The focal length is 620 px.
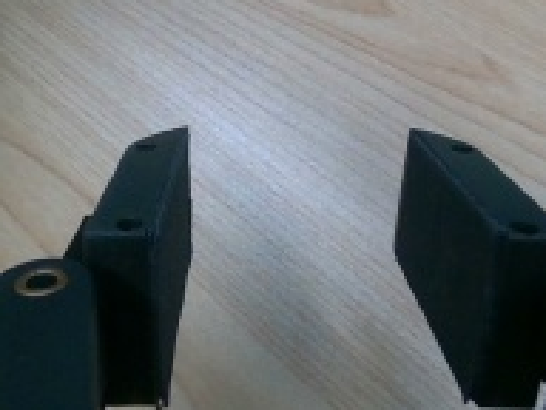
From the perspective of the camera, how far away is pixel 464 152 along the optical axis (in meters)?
0.09

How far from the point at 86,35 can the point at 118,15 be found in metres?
0.01

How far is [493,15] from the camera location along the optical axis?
0.17m

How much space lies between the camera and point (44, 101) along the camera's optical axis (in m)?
0.16

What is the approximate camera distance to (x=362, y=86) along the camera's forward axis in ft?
0.53

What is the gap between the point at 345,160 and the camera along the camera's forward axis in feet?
0.50

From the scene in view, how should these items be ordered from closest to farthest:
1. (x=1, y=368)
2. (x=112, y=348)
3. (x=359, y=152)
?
(x=1, y=368)
(x=112, y=348)
(x=359, y=152)

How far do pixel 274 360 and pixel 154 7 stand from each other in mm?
107

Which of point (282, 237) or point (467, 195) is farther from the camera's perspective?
point (282, 237)

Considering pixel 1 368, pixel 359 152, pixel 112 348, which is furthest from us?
pixel 359 152

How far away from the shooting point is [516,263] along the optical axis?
0.241 ft

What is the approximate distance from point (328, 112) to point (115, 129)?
0.06 metres

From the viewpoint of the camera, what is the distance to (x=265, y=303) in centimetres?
13.8

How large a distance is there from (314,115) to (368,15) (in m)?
0.04

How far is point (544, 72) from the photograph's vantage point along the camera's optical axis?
0.16 metres

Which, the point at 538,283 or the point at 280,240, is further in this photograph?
the point at 280,240

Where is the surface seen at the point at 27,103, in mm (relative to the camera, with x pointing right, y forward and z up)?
(-67, 163, 27)

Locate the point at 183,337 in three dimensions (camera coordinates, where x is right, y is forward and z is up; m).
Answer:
(-0.020, 0.135, -0.028)

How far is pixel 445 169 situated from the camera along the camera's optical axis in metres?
0.09

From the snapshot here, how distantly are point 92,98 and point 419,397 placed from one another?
108 millimetres

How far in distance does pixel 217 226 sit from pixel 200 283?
0.047ft

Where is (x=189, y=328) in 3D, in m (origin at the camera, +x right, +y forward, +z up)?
(-0.018, 0.136, -0.027)

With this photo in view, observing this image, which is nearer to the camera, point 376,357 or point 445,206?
point 445,206
